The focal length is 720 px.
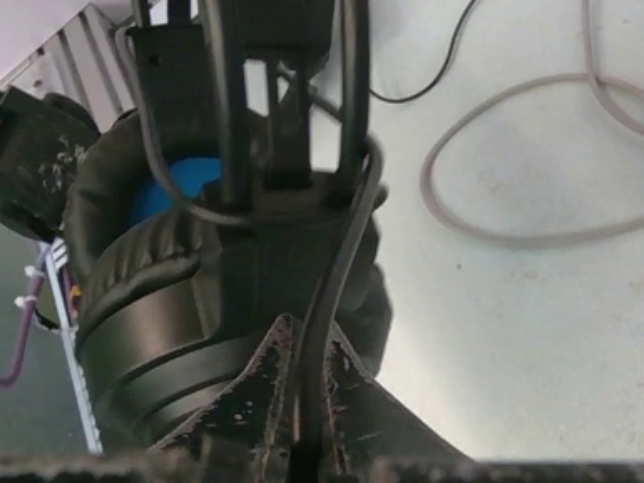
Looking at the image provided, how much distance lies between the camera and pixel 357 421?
8.8 centimetres

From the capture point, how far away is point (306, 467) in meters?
0.075

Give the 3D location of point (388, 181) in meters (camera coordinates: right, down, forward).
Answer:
(0.044, -0.039, 0.475)

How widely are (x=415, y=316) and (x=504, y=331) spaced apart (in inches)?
2.10

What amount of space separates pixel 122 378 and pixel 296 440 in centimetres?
12.8

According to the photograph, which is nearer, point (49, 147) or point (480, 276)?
point (480, 276)

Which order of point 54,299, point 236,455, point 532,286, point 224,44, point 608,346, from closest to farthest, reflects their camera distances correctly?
point 236,455 → point 224,44 → point 608,346 → point 532,286 → point 54,299

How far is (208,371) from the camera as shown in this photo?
191mm

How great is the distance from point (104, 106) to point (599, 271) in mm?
465

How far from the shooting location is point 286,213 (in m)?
0.163

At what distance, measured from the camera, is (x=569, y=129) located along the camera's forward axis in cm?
42.8

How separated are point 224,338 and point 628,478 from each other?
6.29 inches

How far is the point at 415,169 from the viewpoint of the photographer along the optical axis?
0.468 m

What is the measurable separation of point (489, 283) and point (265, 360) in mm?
316

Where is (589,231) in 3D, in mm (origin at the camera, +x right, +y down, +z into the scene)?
(146, -5, 394)

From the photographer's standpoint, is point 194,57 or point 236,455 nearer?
point 236,455

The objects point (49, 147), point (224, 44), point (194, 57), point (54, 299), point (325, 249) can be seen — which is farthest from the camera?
point (54, 299)

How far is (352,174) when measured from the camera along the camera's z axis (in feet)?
0.538

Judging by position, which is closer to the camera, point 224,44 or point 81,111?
point 224,44

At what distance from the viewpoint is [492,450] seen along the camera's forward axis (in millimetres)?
371

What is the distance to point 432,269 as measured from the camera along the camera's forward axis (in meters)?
0.432

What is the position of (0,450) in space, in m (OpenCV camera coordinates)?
(-0.244, 0.159, 0.540)

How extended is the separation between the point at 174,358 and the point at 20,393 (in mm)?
423
